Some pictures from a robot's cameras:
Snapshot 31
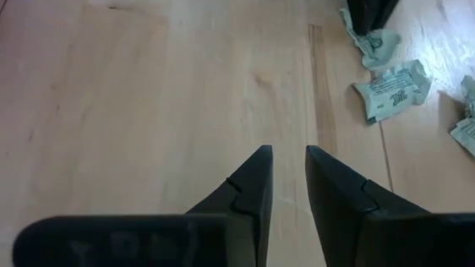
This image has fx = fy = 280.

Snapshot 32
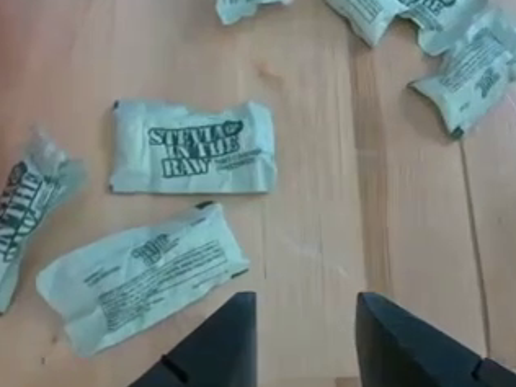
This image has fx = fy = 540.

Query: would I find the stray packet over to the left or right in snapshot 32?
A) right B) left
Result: B)
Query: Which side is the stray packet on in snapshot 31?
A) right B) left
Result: A)
